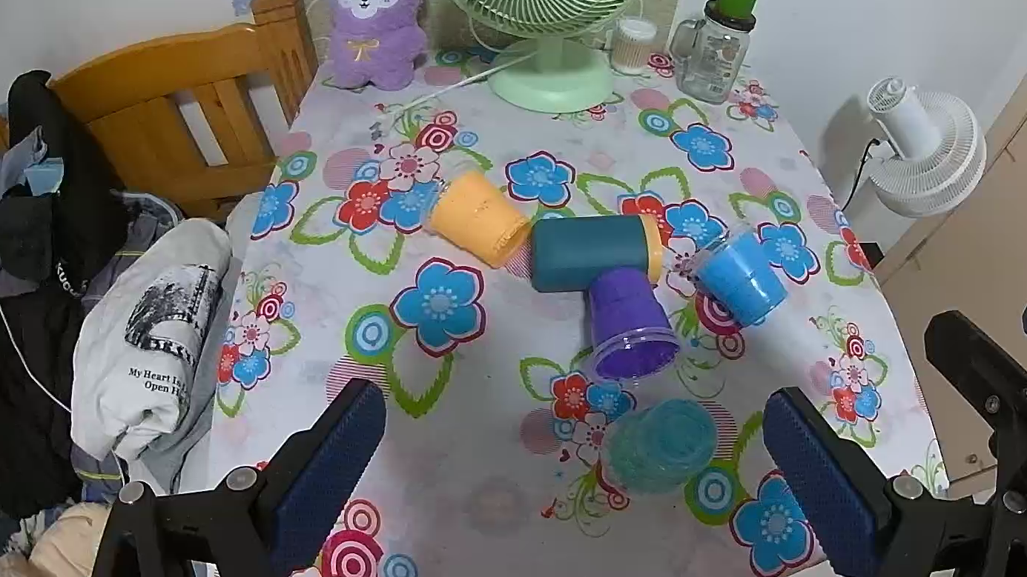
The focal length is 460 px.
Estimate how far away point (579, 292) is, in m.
0.41
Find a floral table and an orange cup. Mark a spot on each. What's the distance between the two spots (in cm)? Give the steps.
Floral table: at (491, 476), depth ≈ 31.1 cm
Orange cup: at (480, 218), depth ≈ 38.2 cm
Difference across the image ≈ 19.9 cm
Depth difference = 38.2 - 31.1 = 7.1 cm
Total distance = √(difference across the image² + depth difference²) = √(19.9² + 7.1²) = 21.1 cm
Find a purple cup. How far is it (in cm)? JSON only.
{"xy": [630, 328], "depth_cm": 32.2}
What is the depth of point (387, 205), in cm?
44.8
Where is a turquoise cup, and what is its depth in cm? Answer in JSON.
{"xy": [662, 444], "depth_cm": 26.5}
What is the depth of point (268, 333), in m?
0.35
